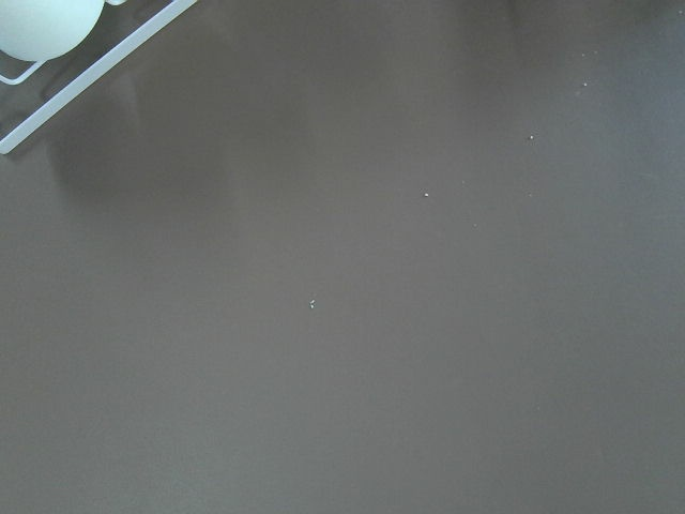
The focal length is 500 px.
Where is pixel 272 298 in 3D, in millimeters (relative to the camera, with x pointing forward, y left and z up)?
(339, 48, -26)

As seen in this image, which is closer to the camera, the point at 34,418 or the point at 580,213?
the point at 580,213

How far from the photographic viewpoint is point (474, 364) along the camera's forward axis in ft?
1.096

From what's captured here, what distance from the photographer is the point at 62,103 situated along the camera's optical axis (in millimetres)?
342

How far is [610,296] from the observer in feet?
1.078

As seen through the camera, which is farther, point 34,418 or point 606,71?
point 34,418

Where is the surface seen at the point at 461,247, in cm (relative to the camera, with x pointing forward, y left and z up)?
(33.2, -7.9, 0.8)

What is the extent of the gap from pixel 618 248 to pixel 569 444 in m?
0.134

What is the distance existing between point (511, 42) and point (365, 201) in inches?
5.55

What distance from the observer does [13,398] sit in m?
0.350

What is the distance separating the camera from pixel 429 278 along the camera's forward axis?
1.095ft

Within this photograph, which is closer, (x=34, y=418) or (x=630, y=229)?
(x=630, y=229)

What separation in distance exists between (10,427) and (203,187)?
0.220m

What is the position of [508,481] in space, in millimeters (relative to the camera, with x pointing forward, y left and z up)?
(335, -112, -149)

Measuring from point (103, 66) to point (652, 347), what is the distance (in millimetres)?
415

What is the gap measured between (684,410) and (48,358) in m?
0.434

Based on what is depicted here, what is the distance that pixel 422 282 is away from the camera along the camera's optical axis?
0.334 m

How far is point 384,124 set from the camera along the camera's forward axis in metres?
0.332

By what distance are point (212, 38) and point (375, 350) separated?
23.8 centimetres

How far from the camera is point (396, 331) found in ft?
1.102

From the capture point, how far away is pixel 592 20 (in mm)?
323
